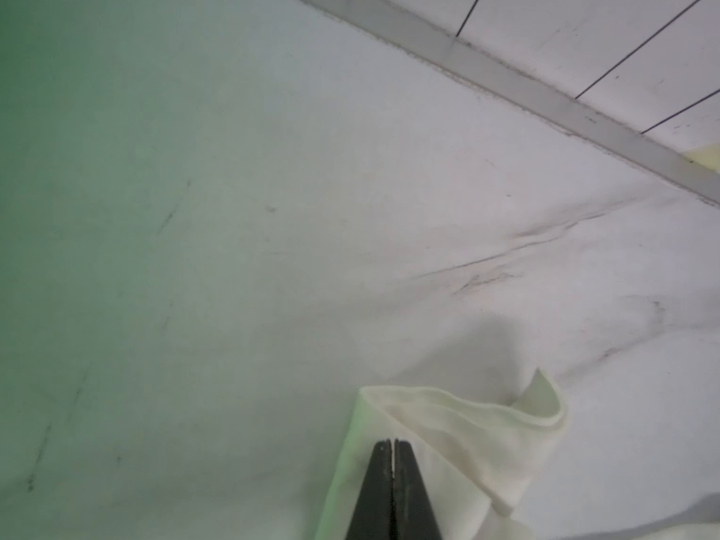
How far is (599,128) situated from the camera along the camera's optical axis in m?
0.151

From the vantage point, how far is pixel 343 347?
11.2 cm

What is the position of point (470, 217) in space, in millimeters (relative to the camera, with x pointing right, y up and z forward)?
(46, 20, 128)

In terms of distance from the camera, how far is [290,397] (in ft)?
0.349

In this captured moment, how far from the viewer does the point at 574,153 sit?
0.145 meters

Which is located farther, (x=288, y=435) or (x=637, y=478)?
(x=637, y=478)

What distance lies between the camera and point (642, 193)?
15.1 centimetres

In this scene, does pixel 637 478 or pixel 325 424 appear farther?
pixel 637 478

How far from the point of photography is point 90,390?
0.315ft

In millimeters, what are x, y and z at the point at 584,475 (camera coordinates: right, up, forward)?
(94, -80, 125)

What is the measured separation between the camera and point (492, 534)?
0.358ft

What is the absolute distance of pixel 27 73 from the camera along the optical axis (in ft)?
0.334

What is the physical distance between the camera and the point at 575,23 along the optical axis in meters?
0.145

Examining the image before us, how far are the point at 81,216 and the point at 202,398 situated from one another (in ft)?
0.203

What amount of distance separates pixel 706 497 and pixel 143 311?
24.9 cm

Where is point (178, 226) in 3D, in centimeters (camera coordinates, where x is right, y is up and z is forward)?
(-5.7, 1.3, 10.6)

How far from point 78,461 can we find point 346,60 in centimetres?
14.9

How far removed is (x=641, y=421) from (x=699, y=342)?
0.054m

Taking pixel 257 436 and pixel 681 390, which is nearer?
pixel 257 436

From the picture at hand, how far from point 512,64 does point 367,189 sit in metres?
0.095

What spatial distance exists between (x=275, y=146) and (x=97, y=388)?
0.088 meters
